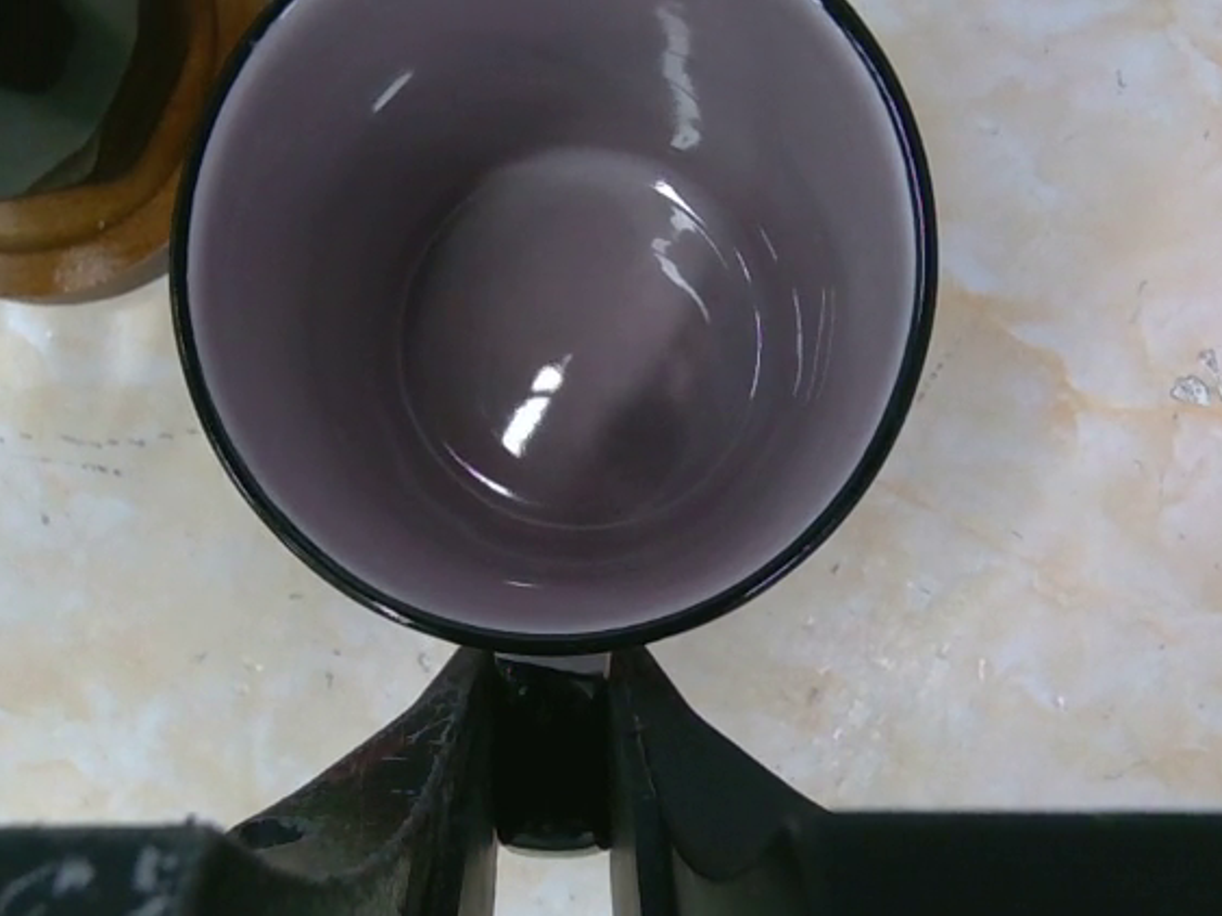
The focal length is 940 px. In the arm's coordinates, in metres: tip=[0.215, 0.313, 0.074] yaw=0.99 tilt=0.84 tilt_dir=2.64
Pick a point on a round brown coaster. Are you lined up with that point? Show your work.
Round brown coaster: at (59, 246)
Where the gripper would land, going straight down: (590, 608)
Error right in the picture ≈ -0.115 m
Error up in the picture ≈ 0.078 m
Picture right, in the arm's axes = (cos(yaw), sin(yaw)) = (cos(0.99), sin(0.99)) = (0.549, 0.836)
Picture up, in the arm's axes = (-sin(yaw), cos(yaw)) = (-0.836, 0.549)
Move = error right * picture right + error up * picture up = -0.115 * (0.549, 0.836) + 0.078 * (-0.836, 0.549) = (-0.128, -0.053) m
Target = tip + move = (0.215, 0.313) + (-0.128, -0.053) = (0.087, 0.260) m
Distance to move = sqrt((-0.128)^2 + (-0.053)^2) = 0.139 m
Lined up (within 0.02 m)? 0.139 >= 0.02, so no
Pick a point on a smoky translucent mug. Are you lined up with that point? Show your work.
Smoky translucent mug: at (556, 233)
Where the gripper would land, going straight down: (590, 608)
Error right in the picture ≈ -0.004 m
Error up in the picture ≈ 0.072 m
Picture right, in the arm's axes = (cos(yaw), sin(yaw)) = (cos(0.99), sin(0.99)) = (0.549, 0.836)
Picture up, in the arm's axes = (-sin(yaw), cos(yaw)) = (-0.836, 0.549)
Move = error right * picture right + error up * picture up = -0.004 * (0.549, 0.836) + 0.072 * (-0.836, 0.549) = (-0.062, 0.036) m
Target = tip + move = (0.215, 0.313) + (-0.062, 0.036) = (0.153, 0.349) m
Distance to move = sqrt((-0.062)^2 + 0.036^2) = 0.072 m
Lined up (within 0.02 m)? 0.072 >= 0.02, so no
